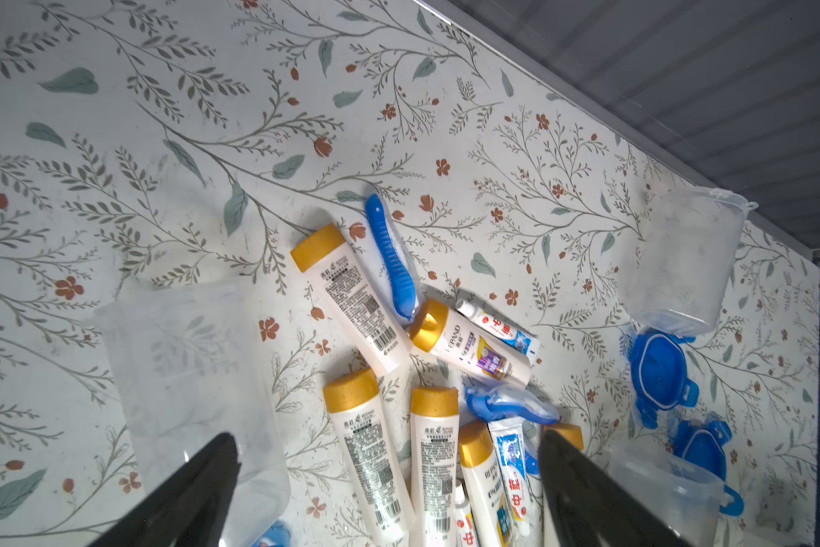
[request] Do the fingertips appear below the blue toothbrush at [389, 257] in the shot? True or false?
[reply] true
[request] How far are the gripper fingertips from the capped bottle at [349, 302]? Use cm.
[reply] roughly 14.9 cm
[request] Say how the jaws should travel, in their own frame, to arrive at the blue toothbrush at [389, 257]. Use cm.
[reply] 0.6 cm right, 2.2 cm down, 18.3 cm forward
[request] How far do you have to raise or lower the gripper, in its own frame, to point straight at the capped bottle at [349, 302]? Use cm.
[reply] 4.0 cm down
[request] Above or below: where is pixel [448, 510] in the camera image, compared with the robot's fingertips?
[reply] below
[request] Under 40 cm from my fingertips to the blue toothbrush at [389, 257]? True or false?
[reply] true
